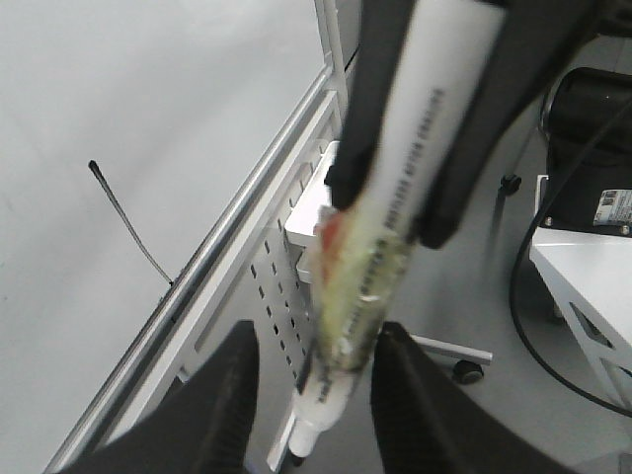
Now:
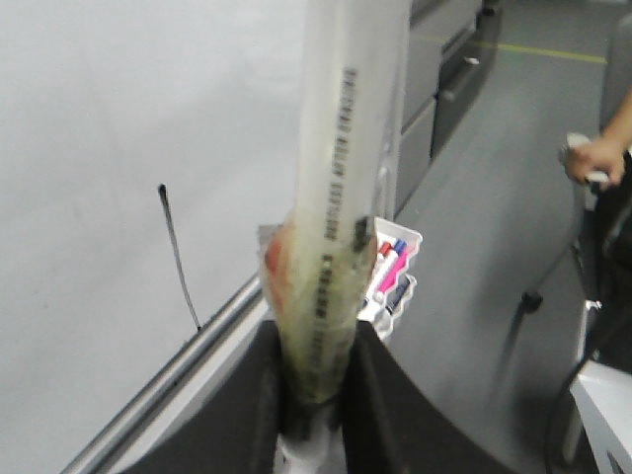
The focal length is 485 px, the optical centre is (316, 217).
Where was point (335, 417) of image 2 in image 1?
moved
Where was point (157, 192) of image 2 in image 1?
[89, 169]
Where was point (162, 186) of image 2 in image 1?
[92, 162]
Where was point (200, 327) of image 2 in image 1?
[173, 282]
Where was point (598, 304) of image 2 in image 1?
[546, 175]
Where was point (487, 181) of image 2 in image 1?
hidden
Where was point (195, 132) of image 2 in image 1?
[108, 102]
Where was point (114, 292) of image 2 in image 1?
[72, 271]
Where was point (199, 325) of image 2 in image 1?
[171, 280]
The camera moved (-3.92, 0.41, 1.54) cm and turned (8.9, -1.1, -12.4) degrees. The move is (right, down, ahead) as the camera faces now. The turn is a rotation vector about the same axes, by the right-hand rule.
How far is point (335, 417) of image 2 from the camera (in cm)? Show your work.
Same point in image 1: it moved, so can't triangulate
Estimated depth ≈ 11.1 cm
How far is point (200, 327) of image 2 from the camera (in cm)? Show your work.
Same point in image 1: (173, 282)
Lens distortion: small
Corrected for the turn = (173, 282) rotated by (-8.9, 1.1, 12.4) degrees = (160, 327)
Parallax in x = 160 − 200 = -40 px
Pixels from centre = 160 − 316 = -156 px
Depth = (focal length × move right − pixels from centre × move ahead) ÷ parallax = (485 × (-3.92) − (-156) × 1.54) ÷ (-40) = (-1901.2 − (-240.24)) ÷ (-40) = -1660.96 ÷ (-40) = 41.5 cm
